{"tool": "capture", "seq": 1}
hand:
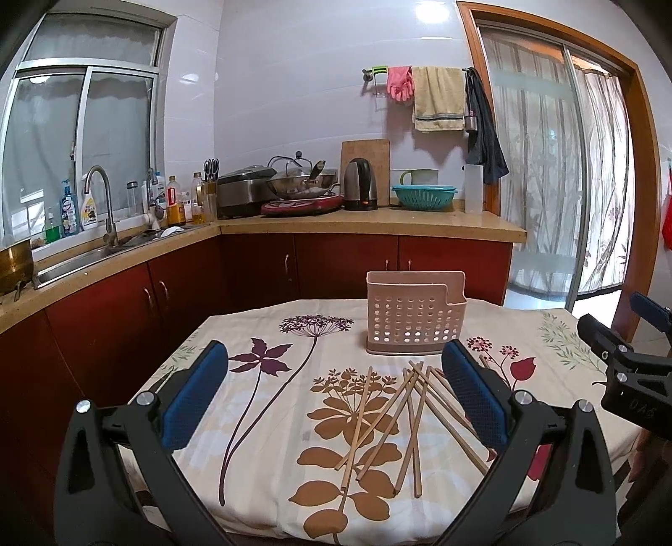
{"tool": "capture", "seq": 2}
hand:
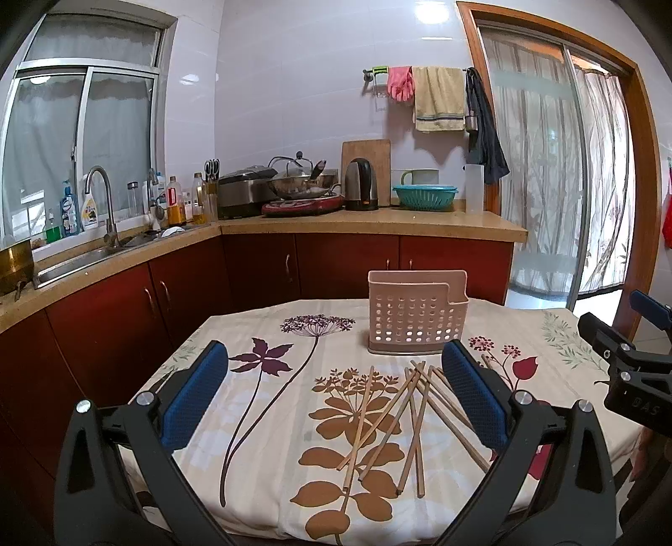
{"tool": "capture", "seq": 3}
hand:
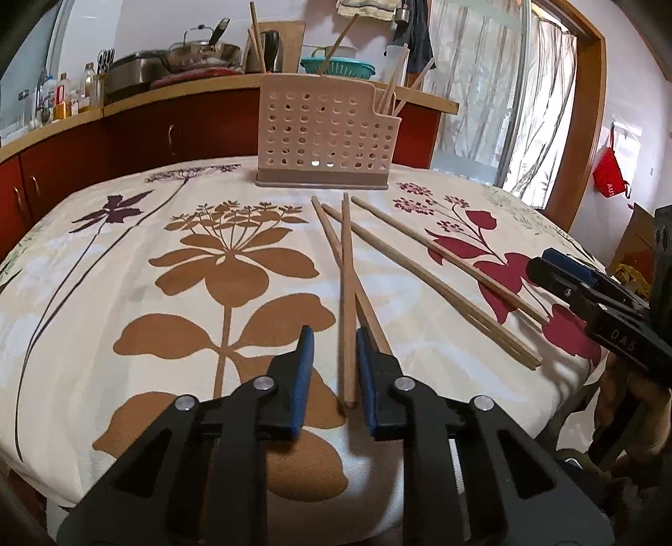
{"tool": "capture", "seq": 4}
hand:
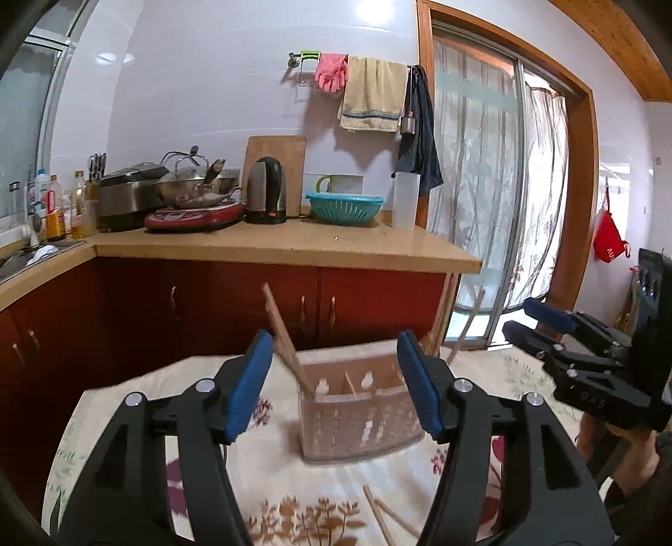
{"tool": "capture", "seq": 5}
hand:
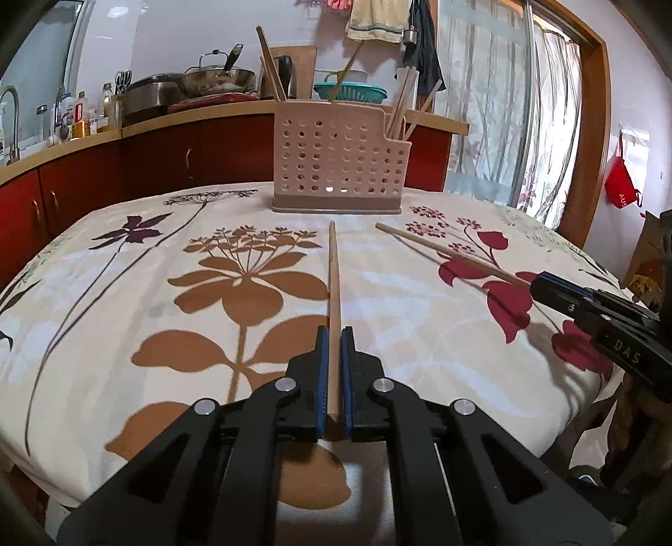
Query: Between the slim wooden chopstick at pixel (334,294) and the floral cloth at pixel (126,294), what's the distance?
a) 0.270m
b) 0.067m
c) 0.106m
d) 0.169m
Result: d
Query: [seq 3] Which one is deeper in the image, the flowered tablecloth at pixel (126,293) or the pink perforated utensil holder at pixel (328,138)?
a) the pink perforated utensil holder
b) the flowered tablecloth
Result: a
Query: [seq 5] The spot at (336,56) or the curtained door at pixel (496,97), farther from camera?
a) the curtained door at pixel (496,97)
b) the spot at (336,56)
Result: a
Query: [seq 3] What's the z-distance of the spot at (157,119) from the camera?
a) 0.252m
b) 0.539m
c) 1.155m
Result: b
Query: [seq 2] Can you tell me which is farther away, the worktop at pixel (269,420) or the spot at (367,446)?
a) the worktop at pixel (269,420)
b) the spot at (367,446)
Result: a
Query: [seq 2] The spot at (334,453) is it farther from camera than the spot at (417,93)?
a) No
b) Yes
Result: a
